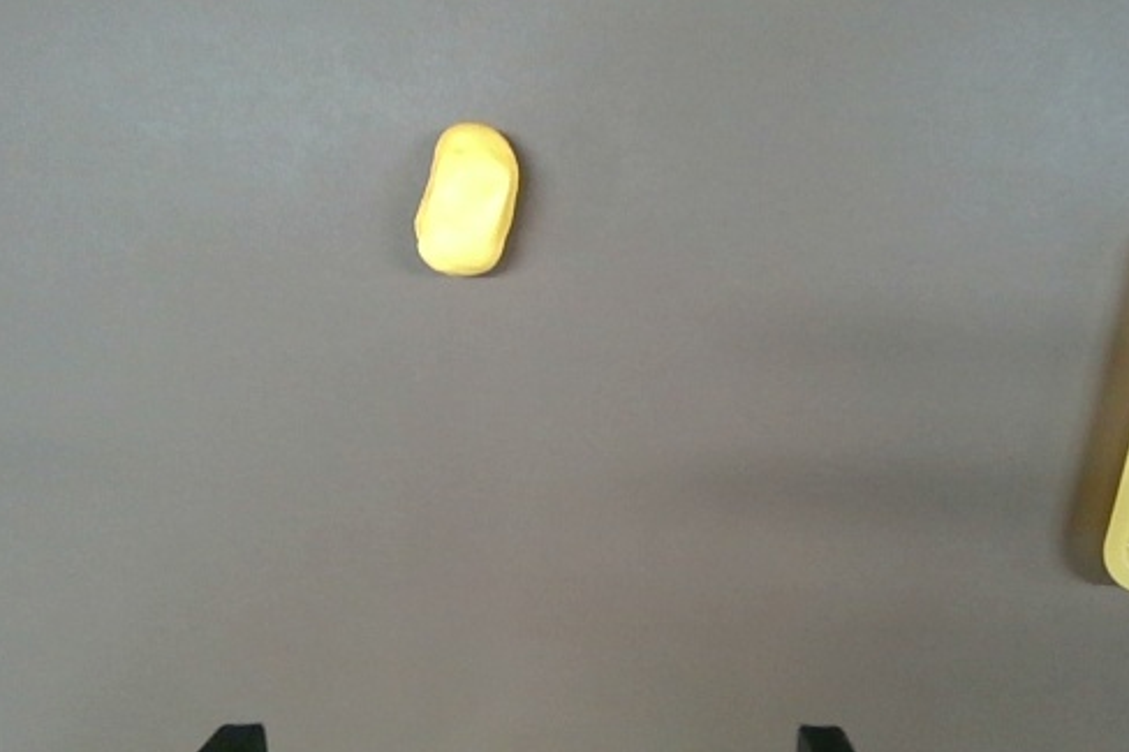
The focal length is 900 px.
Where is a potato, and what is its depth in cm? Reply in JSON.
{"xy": [466, 200], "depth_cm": 54.3}
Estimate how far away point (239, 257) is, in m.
0.607
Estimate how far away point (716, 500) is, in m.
0.635
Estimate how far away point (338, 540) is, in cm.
65.7
